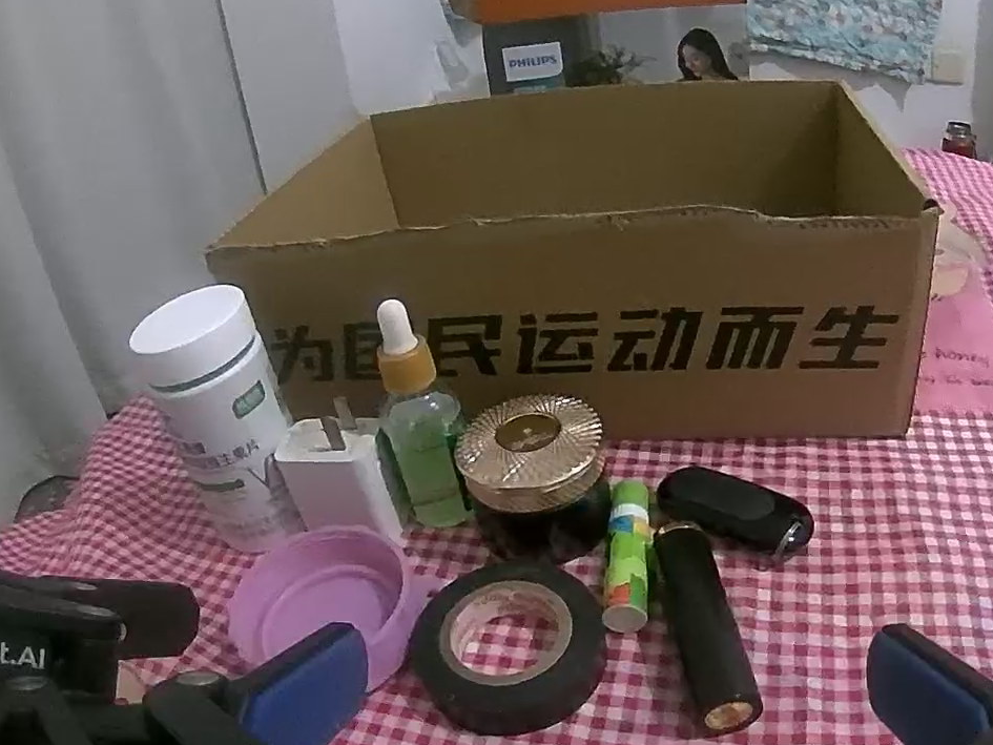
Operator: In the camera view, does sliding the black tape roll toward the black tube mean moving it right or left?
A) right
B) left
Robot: A
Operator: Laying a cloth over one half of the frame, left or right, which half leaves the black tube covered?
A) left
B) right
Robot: B
